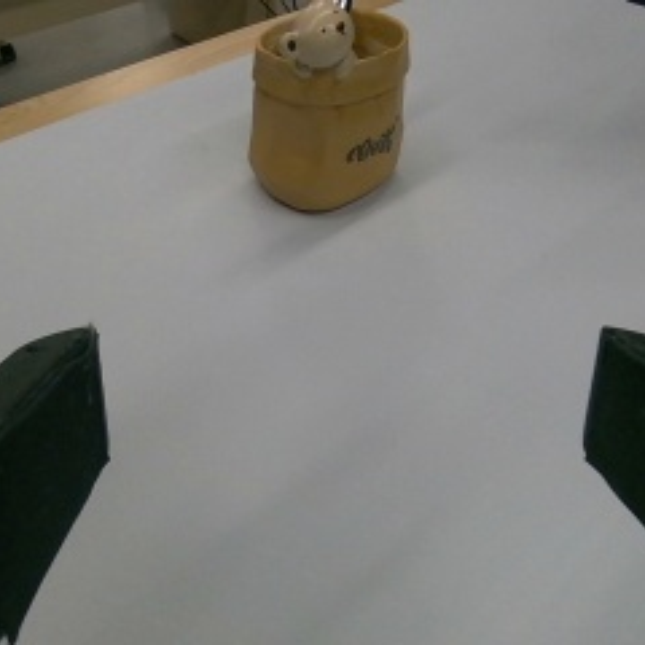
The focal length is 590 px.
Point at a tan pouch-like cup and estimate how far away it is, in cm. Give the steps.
Location: (326, 141)
Opposite edges: (254, 108), (402, 113)
Apparent size = √((402 − 254)² + (113 − 108)²) = 148 px
Actual size ≈ 7.5 cm
Distance = focal length × actual size / apparent size = 590 × 7.5 / 148 = 29.9 cm
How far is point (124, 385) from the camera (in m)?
0.240
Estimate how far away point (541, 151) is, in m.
0.348
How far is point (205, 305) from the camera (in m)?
0.270
